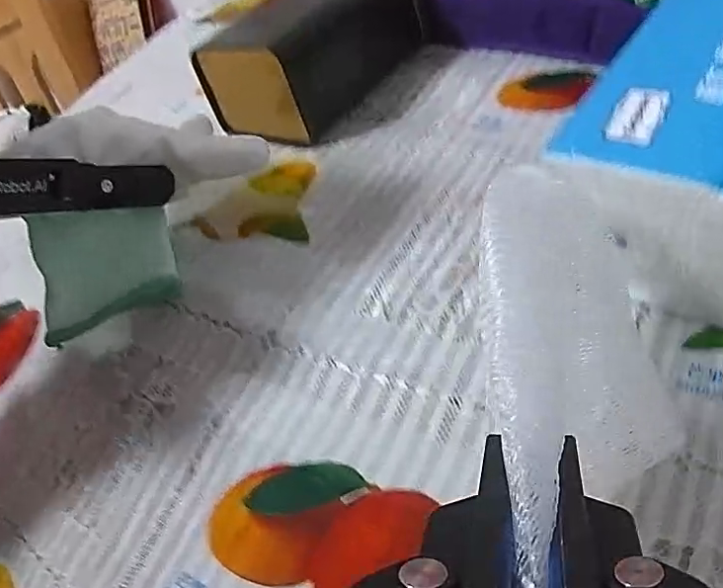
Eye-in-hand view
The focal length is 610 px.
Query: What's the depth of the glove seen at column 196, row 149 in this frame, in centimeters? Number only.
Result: 26.8
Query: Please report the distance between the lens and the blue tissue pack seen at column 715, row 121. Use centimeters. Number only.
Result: 15.2
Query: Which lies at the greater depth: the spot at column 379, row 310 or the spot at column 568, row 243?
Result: spot at column 379, row 310
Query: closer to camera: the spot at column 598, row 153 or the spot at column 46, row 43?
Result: spot at column 598, row 153
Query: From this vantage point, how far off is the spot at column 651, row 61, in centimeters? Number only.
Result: 18.5
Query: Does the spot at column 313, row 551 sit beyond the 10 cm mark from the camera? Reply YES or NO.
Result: YES.
